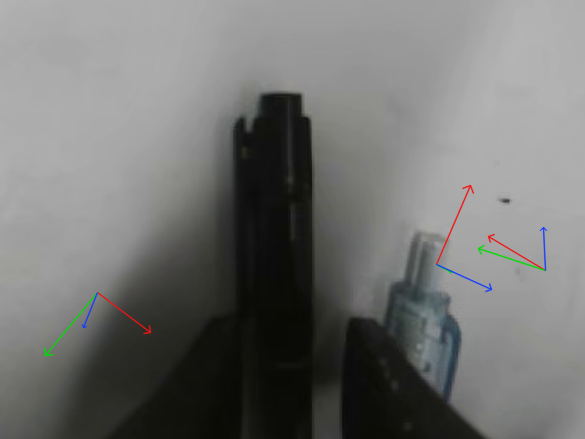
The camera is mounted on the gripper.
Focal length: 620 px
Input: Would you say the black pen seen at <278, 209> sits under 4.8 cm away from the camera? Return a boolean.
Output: false
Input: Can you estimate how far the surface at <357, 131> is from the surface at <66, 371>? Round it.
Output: about 7 cm
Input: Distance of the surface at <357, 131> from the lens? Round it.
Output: about 12 cm
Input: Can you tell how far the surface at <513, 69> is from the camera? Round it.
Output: about 12 cm
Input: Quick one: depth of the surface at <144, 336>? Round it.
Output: about 12 cm
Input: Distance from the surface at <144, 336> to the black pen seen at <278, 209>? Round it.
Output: about 4 cm
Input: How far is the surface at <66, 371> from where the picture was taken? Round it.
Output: about 12 cm
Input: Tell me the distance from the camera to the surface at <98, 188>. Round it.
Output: about 11 cm
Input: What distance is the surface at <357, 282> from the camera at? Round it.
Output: about 12 cm
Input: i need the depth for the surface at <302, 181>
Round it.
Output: about 11 cm
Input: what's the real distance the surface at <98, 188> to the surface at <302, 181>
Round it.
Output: about 4 cm
